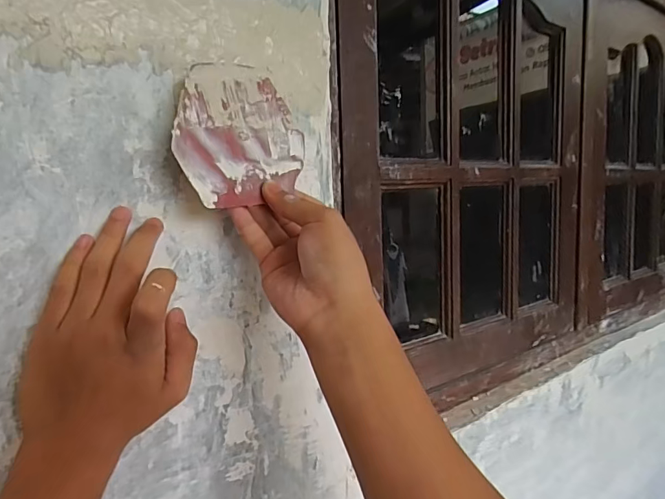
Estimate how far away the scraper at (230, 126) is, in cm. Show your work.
Edges: (237, 64), (237, 207)
Physical size ~ 10.2 cm
Apparent size = 207 - 64 = 143 px
Focal length ~ 450 px
Depth = focal length * physical size / apparent size = 450 * 10.2 / 143 = 32.1 cm
